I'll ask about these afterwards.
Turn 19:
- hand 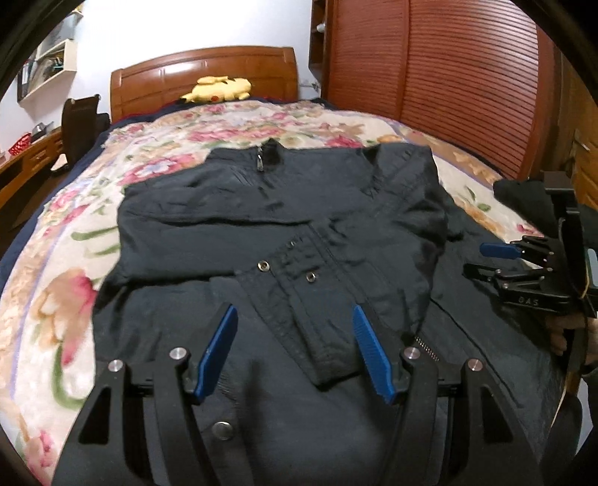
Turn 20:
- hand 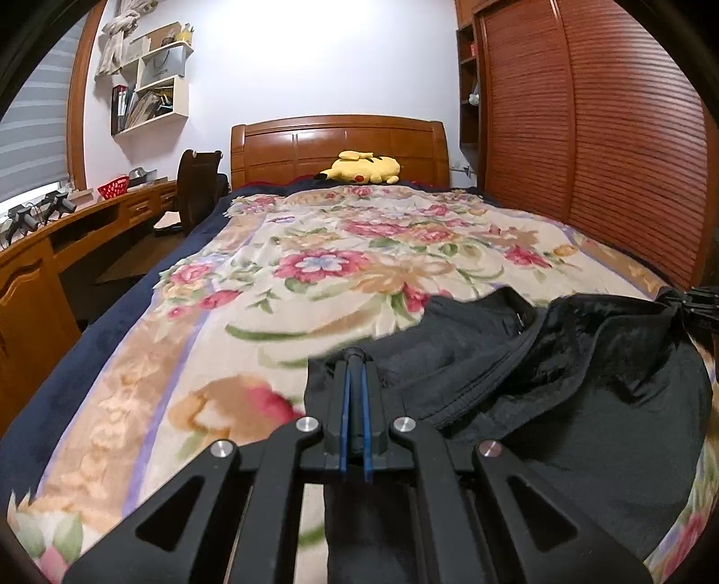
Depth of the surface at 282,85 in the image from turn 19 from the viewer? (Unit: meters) 1.51 m
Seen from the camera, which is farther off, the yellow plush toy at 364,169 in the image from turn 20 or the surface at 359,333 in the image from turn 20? the yellow plush toy at 364,169 in the image from turn 20
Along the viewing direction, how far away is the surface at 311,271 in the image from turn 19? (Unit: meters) 0.18 m
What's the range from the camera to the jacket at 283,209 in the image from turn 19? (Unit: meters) 0.30 m
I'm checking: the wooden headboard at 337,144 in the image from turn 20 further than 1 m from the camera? yep
